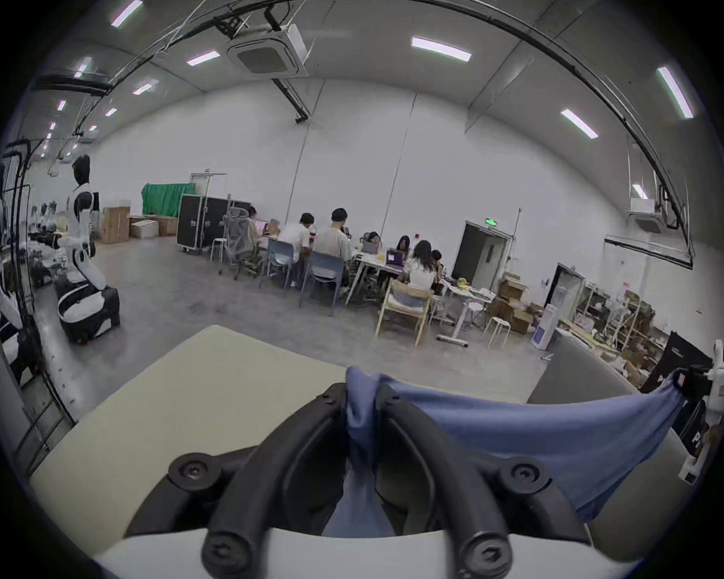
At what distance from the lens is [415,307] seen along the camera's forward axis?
2650 mm

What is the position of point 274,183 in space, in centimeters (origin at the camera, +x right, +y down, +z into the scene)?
(-240.7, -295.6, 532.5)

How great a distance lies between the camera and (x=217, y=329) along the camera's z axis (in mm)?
1099

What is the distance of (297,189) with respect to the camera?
5.34 m

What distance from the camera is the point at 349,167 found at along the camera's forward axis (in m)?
5.12

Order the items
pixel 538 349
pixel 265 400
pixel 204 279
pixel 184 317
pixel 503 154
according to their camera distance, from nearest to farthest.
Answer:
pixel 265 400 < pixel 184 317 < pixel 204 279 < pixel 538 349 < pixel 503 154

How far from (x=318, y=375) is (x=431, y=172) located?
5.66 meters

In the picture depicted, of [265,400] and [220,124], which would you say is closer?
[265,400]

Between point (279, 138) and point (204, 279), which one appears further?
point (279, 138)

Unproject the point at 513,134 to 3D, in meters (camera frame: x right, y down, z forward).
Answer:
(4.477, -4.585, 4.368)

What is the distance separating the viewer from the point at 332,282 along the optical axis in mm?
3052

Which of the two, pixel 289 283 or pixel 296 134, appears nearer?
pixel 289 283

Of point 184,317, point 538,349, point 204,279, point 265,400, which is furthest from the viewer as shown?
point 538,349

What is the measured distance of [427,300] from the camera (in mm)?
2617

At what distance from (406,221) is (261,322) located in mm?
4413

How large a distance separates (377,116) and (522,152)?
171.18 inches

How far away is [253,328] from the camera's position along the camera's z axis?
2.10m

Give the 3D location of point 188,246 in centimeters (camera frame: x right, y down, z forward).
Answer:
(-377.4, -96.2, 375.8)

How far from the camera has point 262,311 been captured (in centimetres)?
252.0

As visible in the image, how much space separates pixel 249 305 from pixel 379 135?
5171 mm

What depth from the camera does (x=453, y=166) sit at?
4.90 meters

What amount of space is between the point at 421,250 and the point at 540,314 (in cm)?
503.5

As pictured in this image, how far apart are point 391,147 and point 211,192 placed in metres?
5.60
